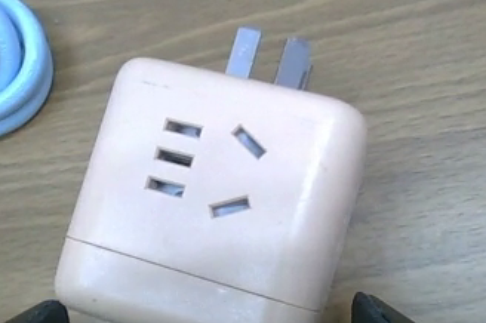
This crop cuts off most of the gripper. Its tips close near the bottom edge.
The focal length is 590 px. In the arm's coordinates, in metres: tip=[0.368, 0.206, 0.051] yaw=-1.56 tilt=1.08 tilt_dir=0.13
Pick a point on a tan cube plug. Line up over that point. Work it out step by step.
Tan cube plug: at (206, 233)
Going straight down, the gripper lands at: (207, 313)
Error right in the image ≈ 0.009 m
Error up in the image ≈ 0.014 m
Image right, in the arm's axes = (cos(yaw), sin(yaw)) = (cos(-1.56), sin(-1.56)) = (0.011, -1.000)
Image up, in the arm's axes = (-sin(yaw), cos(yaw)) = (1.000, 0.011)
Move = error right × image right + error up × image up = 0.009 × (0.011, -1.000) + 0.014 × (1.000, 0.011) = (0.014, -0.009) m
New position = tip + move = (0.368, 0.206) + (0.014, -0.009) = (0.382, 0.197) m
Length of the move = √(0.014² + (-0.009)²) = 0.017 m
Already lined up (within 0.02 m)? 0.017 < 0.02, so yes
